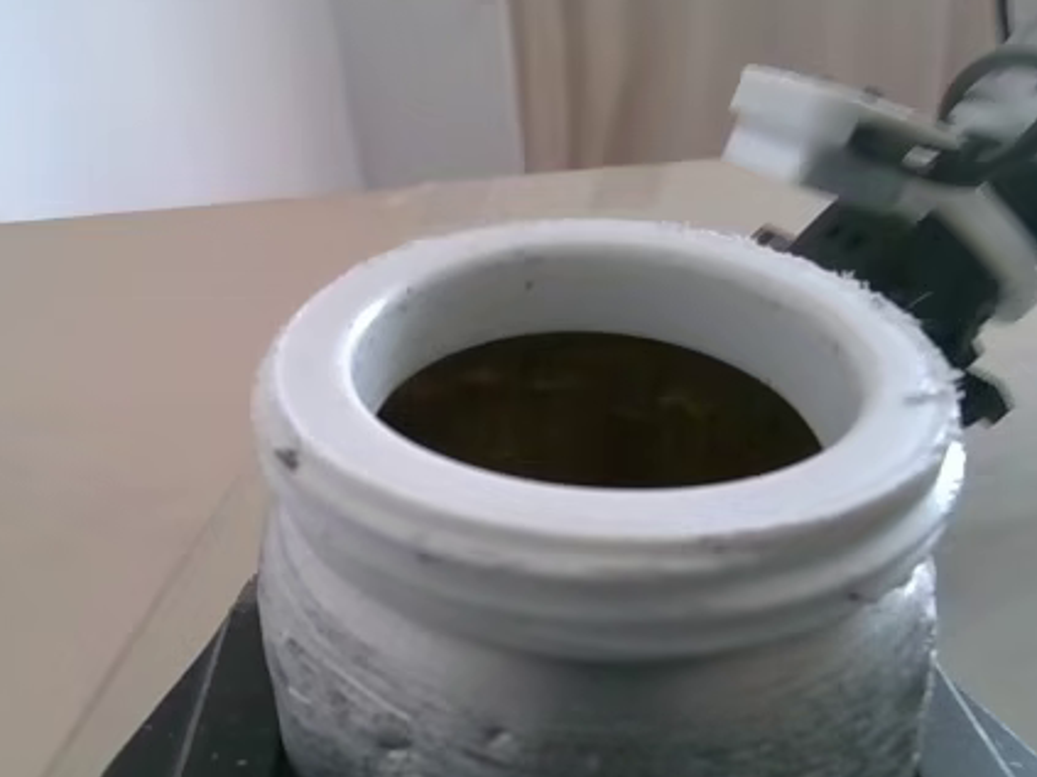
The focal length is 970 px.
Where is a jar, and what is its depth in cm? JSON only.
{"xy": [606, 439], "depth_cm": 7.5}
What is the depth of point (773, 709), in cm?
5.4
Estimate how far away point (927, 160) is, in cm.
25.7
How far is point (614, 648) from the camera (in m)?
0.051
